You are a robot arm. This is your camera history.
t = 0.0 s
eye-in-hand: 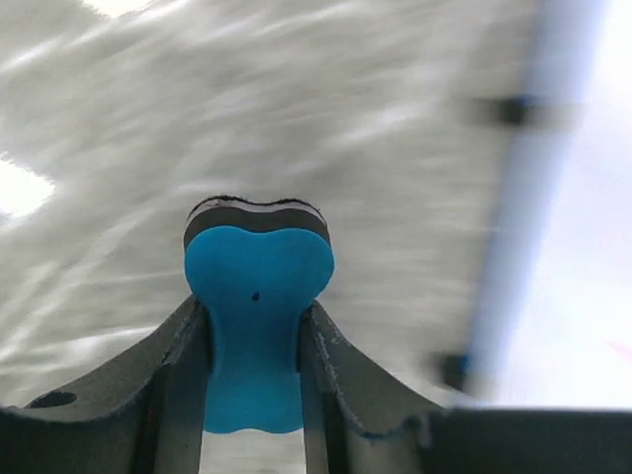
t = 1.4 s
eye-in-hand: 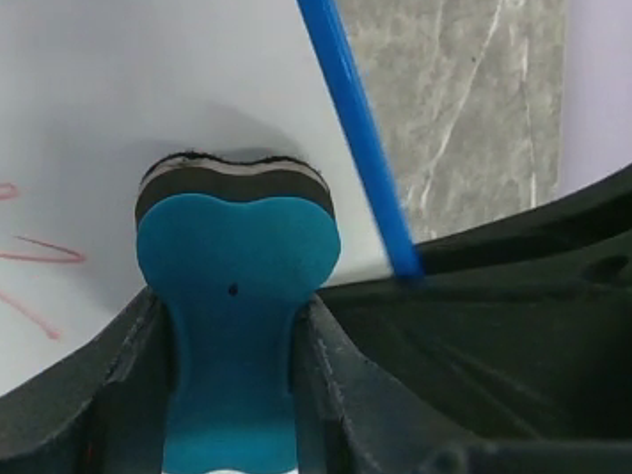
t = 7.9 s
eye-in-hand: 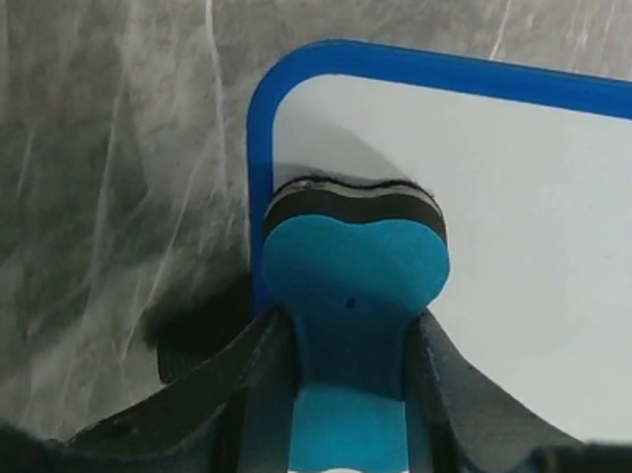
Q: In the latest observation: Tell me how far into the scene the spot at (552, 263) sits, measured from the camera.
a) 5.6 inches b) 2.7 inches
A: a
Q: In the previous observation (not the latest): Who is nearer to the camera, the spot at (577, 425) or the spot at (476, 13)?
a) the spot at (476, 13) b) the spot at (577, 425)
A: b
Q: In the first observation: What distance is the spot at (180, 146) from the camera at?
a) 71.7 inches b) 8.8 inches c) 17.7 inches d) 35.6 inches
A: b
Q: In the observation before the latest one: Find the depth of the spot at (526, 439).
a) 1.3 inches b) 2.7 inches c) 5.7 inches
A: c
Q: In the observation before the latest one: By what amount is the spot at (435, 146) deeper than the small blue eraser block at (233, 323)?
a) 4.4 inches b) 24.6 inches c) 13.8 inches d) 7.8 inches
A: c
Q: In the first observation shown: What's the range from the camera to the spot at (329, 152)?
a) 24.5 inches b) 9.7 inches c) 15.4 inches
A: b
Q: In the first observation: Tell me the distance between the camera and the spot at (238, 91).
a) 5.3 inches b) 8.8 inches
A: b
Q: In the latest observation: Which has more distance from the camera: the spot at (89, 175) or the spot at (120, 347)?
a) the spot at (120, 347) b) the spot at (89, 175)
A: a
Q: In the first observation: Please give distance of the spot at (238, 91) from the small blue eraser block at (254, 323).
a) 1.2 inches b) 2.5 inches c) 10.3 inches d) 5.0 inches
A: d
